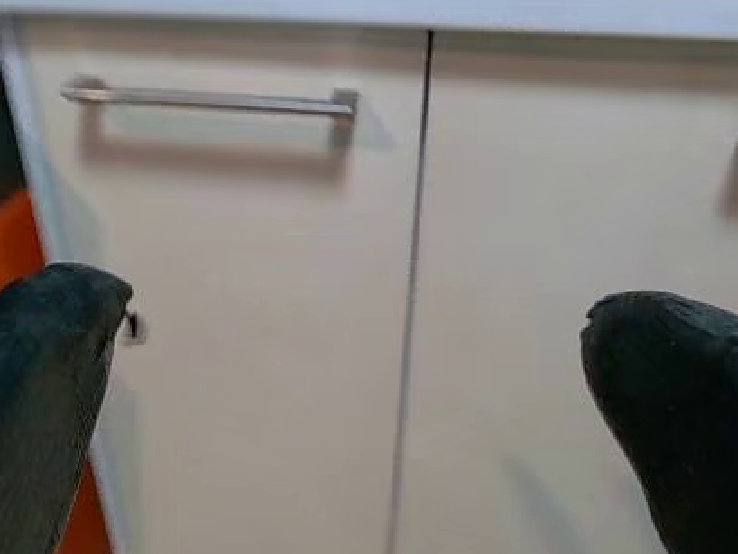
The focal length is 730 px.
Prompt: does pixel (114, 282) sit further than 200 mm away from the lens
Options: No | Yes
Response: No

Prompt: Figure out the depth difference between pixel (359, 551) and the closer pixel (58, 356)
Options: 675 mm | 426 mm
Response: 675 mm

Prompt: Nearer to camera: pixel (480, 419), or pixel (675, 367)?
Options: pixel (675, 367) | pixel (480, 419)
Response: pixel (675, 367)

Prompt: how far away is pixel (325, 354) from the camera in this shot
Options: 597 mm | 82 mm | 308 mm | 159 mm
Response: 597 mm

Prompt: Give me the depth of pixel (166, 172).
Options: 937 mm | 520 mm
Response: 520 mm

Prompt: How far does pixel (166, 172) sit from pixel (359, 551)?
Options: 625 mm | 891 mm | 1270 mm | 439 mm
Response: 439 mm

